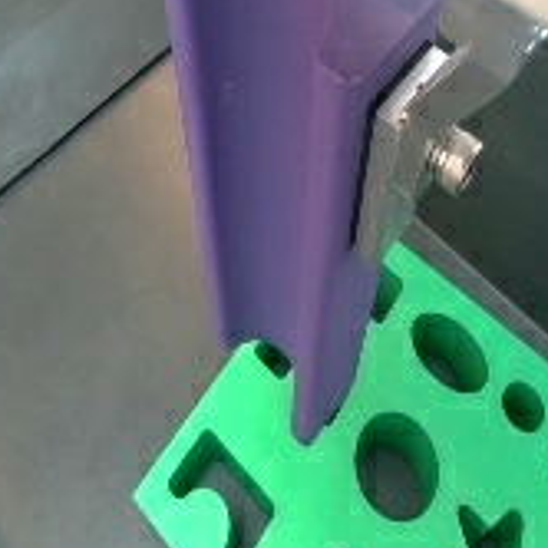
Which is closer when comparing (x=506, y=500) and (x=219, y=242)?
(x=219, y=242)

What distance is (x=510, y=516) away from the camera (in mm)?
323

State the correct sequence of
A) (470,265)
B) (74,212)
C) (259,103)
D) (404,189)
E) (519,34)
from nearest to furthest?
(519,34), (404,189), (259,103), (470,265), (74,212)

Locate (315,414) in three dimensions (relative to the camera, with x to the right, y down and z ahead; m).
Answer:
(0.016, 0.042, 0.210)

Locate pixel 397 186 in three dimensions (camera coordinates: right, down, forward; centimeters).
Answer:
(2.9, -1.6, 12.2)

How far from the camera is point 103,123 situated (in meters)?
0.521

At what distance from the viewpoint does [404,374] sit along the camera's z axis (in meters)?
0.352

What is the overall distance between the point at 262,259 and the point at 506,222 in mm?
264

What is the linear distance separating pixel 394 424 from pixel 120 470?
0.654ft

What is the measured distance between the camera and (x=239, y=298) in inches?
8.39

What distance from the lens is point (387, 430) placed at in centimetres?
35.9

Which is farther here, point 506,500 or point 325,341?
point 506,500

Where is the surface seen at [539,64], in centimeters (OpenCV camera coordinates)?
(15.9, -9.4, 30.7)

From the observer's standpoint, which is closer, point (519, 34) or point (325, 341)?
point (519, 34)

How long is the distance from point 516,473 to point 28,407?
0.352 m

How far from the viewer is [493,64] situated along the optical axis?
96mm

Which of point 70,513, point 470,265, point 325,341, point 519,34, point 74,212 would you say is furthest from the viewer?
point 74,212

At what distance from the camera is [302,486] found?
1.063 feet

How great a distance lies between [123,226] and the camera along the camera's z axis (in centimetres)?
46.9

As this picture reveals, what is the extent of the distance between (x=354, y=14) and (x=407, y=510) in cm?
30.7

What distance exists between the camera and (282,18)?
130 mm

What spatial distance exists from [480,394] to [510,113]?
0.140m

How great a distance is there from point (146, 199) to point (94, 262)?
0.066 m
